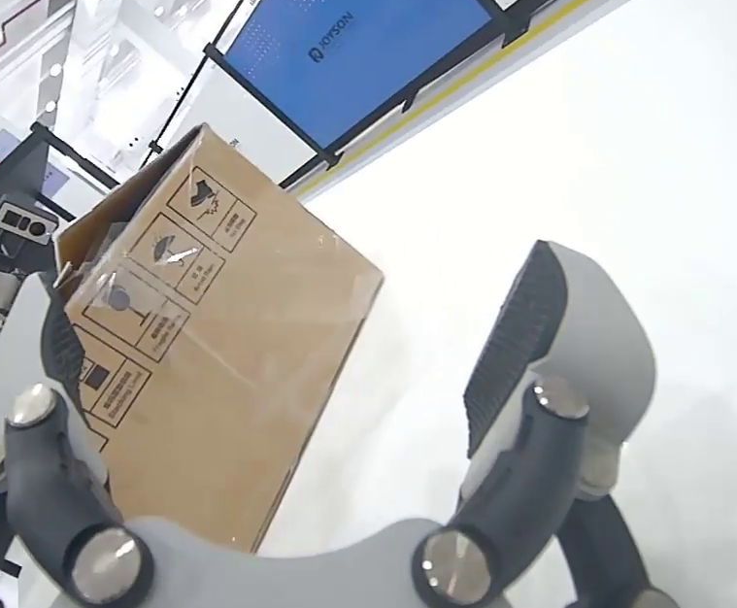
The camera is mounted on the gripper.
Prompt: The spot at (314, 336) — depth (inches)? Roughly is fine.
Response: Estimated at 12 inches.

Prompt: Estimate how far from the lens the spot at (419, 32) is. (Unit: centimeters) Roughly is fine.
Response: It's about 234 centimeters away.

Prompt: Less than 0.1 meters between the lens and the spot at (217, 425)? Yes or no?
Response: No

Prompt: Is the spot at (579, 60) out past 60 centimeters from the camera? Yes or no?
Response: No

